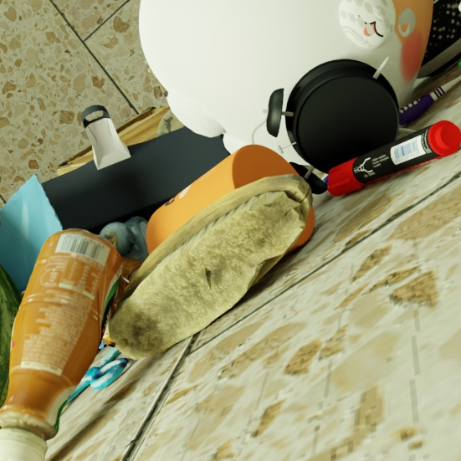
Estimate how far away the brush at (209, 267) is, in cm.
49.8
